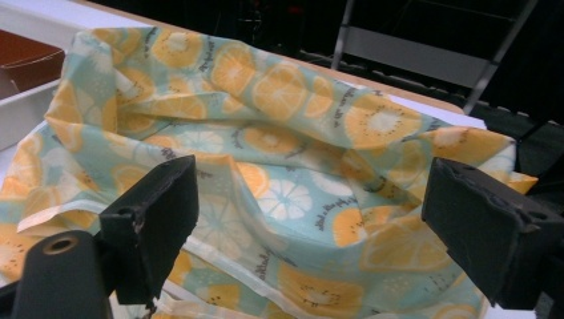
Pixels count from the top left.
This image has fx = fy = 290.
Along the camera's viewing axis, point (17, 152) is 195 mm out.
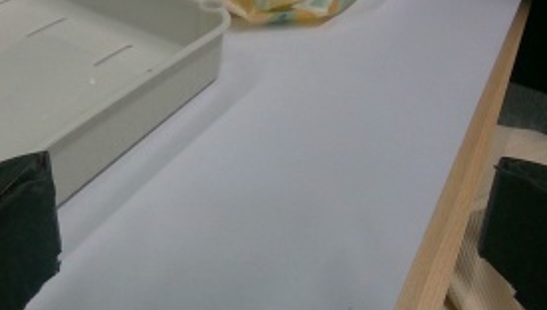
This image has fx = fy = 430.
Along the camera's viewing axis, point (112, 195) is 196 mm out.
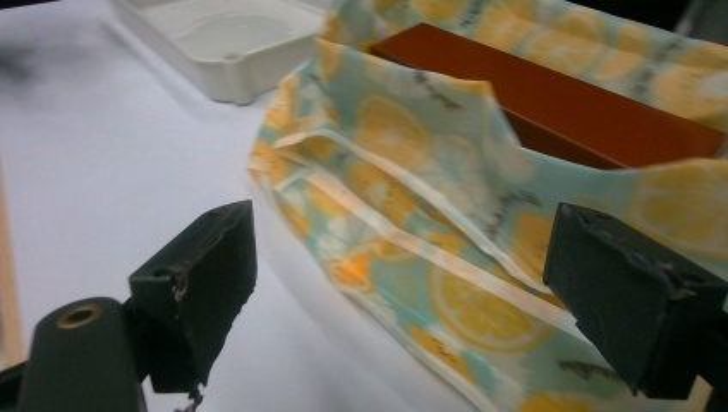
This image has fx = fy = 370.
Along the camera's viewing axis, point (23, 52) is 394 mm out.
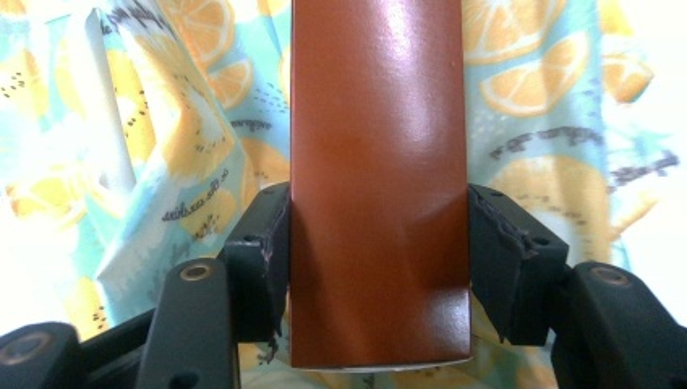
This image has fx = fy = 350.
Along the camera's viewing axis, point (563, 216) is 105 mm out.
